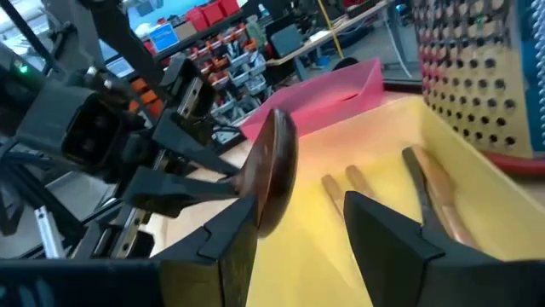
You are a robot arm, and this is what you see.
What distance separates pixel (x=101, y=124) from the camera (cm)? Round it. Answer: The depth is 20cm.
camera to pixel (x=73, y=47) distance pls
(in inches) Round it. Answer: The camera is 13in from pixel (x=73, y=47).
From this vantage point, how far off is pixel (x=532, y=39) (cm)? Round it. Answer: Somewhere near 19cm.
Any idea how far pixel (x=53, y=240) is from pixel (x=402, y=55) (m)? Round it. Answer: I get 3.12m.
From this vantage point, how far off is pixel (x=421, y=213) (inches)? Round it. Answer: Roughly 11in from the viewpoint.
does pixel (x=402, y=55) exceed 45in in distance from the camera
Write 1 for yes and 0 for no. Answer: 1
